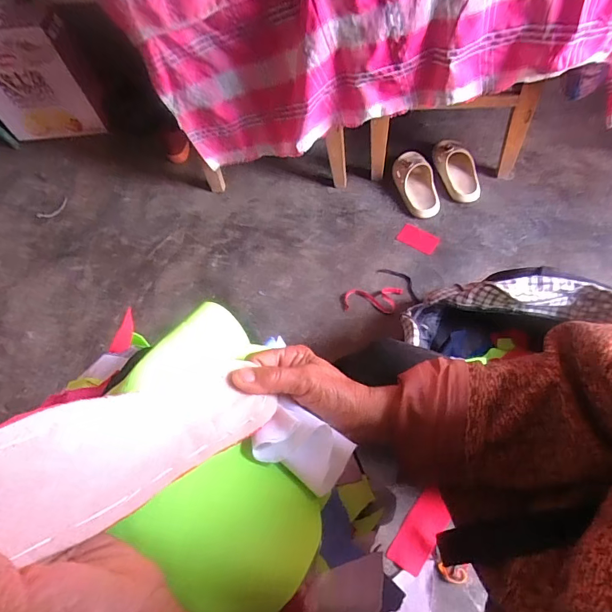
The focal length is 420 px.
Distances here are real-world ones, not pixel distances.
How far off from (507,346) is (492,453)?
0.580 metres

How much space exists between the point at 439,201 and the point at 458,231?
0.298 ft

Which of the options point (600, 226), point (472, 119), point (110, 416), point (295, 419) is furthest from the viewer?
point (472, 119)

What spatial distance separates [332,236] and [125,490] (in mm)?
900

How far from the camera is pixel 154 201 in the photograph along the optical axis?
48.16 inches

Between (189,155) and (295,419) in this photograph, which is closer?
(295,419)

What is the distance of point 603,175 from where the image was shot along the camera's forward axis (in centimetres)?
107.6

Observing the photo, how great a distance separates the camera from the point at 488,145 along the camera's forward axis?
1191mm

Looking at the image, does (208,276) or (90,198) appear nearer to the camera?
(208,276)

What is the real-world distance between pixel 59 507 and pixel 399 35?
823 millimetres

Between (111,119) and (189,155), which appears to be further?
(111,119)

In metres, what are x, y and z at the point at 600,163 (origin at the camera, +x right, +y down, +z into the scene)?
(0.813, -0.392, 1.095)

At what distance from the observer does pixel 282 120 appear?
962 mm

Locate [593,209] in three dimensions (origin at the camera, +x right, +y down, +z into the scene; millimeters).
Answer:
(743, -249, 1019)

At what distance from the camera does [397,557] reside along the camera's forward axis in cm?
69.6

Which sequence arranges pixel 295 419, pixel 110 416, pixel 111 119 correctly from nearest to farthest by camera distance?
pixel 110 416 < pixel 295 419 < pixel 111 119

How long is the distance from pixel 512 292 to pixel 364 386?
0.499m

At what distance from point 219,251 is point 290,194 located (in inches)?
9.81

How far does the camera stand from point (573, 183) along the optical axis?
1.081 m

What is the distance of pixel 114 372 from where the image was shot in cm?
36.6

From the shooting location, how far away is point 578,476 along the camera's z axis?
30.3cm

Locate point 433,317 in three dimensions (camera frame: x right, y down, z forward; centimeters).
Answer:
(26.3, 2.6, 82.7)

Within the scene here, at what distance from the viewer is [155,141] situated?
1412mm
